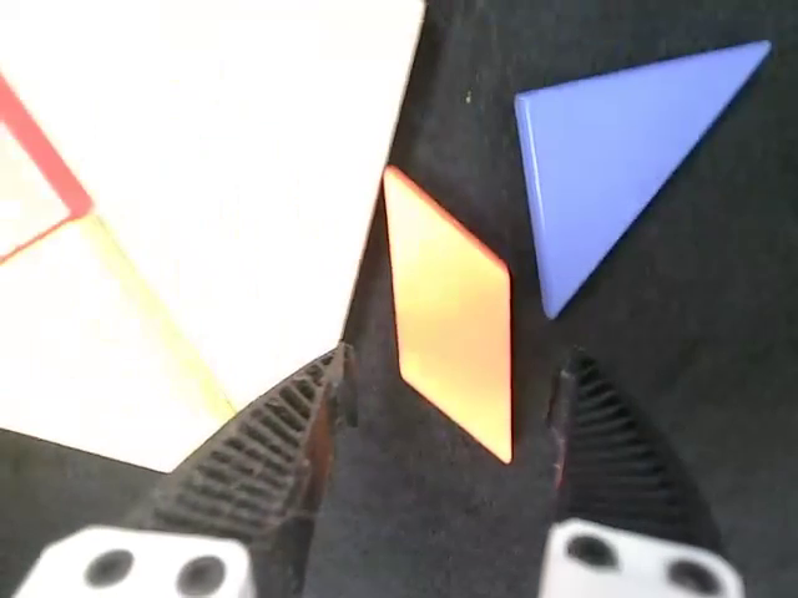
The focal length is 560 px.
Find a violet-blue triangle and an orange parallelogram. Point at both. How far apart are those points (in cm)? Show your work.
Violet-blue triangle: at (607, 156), depth ≈ 11.4 cm
Orange parallelogram: at (451, 327), depth ≈ 13.3 cm
Gap across the image ≈ 4.6 cm
Depth gap = 13.3 − 11.4 = 1.9 cm
Distance = √(gap across the image² + depth gap²) = √(4.6² + 1.9²) = 5.0 cm
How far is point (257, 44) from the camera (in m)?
0.116
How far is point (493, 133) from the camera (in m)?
0.122
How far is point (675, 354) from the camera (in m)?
0.136
